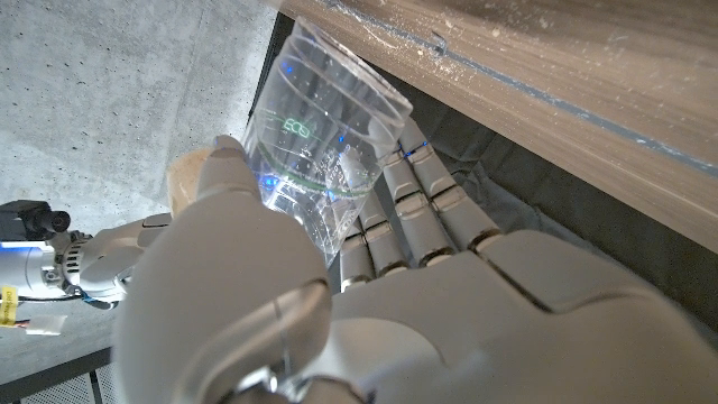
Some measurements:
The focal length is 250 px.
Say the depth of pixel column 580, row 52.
Looks like 13.3 centimeters.
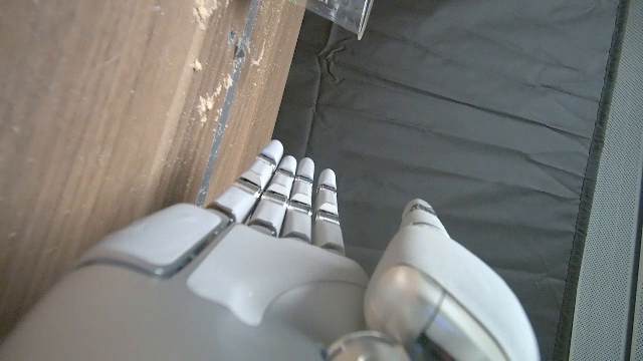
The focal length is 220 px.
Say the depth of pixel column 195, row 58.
Looks like 17.5 centimeters.
